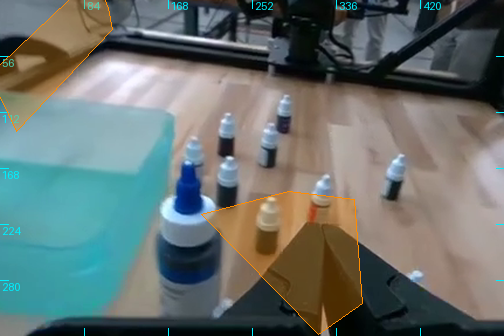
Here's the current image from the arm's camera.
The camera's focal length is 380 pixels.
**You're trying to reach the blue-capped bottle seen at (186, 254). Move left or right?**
left

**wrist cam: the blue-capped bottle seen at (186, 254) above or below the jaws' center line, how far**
42 mm down

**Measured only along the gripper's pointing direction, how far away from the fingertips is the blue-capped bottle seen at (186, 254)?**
64 mm

